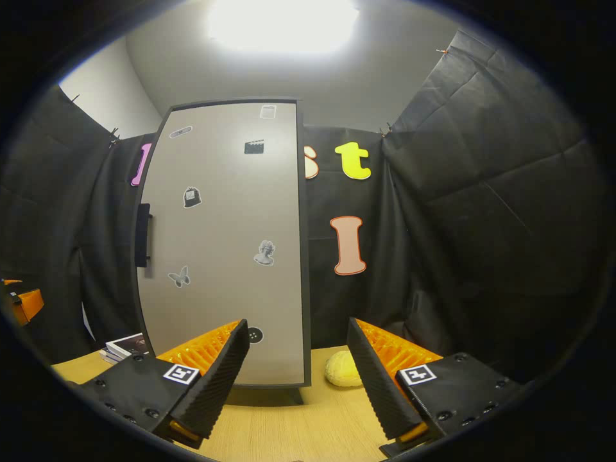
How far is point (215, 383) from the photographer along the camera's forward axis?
0.206ft

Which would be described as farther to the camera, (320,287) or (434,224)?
(320,287)

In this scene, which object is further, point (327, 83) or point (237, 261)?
point (327, 83)

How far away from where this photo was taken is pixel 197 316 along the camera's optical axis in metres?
0.34

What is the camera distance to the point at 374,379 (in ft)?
0.25

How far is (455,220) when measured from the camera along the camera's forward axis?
60.8 centimetres

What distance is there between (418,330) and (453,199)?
2.242ft

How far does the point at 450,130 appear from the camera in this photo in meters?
0.52

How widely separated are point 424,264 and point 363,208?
45.6 cm

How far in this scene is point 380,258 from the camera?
1.00 metres

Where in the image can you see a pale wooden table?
(299, 430)

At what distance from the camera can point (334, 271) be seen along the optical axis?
1095 mm

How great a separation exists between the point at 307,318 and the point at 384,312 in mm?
759

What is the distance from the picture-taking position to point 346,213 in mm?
1108

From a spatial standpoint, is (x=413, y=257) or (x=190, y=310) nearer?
(x=190, y=310)

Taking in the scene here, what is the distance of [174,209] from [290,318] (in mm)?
354

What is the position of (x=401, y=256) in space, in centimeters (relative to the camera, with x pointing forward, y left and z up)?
(97.7, -48.4, -14.6)

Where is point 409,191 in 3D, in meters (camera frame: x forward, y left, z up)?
(0.917, -0.503, 0.224)
